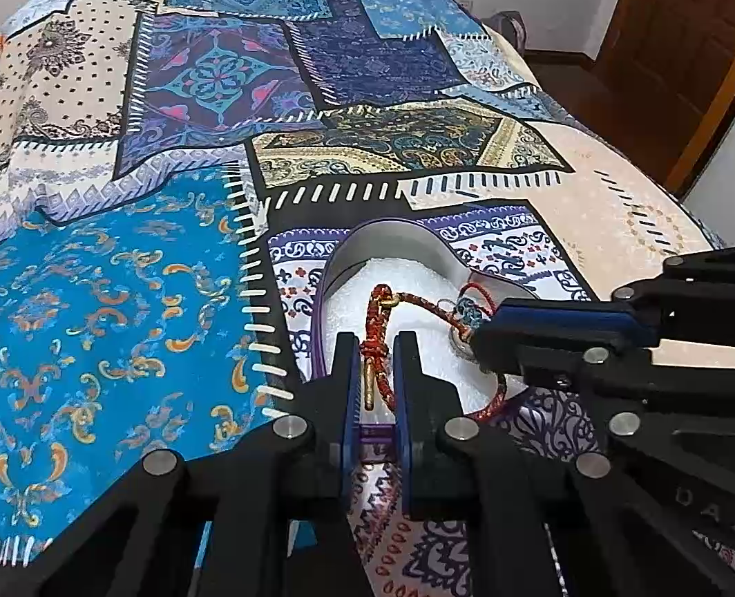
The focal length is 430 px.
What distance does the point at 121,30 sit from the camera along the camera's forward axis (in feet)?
1.213

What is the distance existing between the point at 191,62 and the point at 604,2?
2.096 m

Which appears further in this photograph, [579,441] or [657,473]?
[579,441]

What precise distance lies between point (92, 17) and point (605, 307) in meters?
0.581

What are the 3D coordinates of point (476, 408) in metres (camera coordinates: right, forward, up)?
(0.039, 0.148, -0.041)

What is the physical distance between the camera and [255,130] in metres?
0.335

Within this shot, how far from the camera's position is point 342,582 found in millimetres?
133

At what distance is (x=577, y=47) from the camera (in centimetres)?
172.2

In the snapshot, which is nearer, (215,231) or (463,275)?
(463,275)

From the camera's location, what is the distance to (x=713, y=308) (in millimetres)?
102

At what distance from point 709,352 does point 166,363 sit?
308 millimetres

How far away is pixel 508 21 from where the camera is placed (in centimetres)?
125.8

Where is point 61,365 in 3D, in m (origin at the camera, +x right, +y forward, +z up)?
(-0.140, 0.156, -0.036)

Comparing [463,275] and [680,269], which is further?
[463,275]

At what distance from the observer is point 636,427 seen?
75 millimetres

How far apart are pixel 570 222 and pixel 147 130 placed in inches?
14.52

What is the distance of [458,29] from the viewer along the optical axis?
537 mm

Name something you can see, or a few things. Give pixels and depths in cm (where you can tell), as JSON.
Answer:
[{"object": "heart-shaped purple tin", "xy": [380, 236], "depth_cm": 18.9}, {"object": "red braided cord bracelet", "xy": [414, 303]}]
